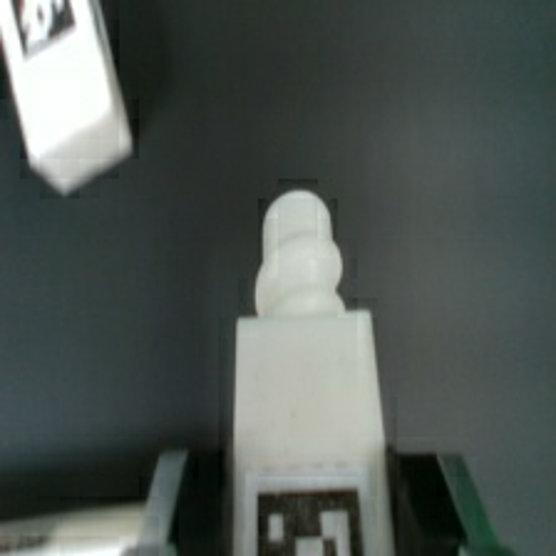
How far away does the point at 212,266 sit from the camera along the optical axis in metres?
0.17

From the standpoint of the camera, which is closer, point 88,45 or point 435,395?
point 88,45

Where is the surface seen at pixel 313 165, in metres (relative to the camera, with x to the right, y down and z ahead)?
(0.015, -0.028, 0.178)

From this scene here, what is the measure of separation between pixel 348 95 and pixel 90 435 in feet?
0.46

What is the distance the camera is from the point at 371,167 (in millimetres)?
183

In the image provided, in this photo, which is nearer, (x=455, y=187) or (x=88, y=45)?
(x=88, y=45)

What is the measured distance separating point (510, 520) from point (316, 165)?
12.4 centimetres

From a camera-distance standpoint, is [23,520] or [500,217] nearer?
[23,520]

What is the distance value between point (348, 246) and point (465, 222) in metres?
0.06

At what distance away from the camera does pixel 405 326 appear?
17.8 centimetres

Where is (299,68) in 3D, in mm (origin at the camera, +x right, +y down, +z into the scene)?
(8, -53, 181)

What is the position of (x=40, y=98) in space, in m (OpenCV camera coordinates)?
(-0.082, -0.034, 0.134)

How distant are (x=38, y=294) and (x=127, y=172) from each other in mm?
44

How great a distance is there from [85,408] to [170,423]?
33 millimetres

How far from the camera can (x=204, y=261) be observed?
0.17 m

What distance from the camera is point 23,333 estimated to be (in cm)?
15.7

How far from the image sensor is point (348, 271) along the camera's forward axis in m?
0.18

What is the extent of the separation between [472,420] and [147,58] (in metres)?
0.17

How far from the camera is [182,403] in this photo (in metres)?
0.16

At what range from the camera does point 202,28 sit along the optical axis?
17.7cm

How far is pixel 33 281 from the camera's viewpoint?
0.16 meters
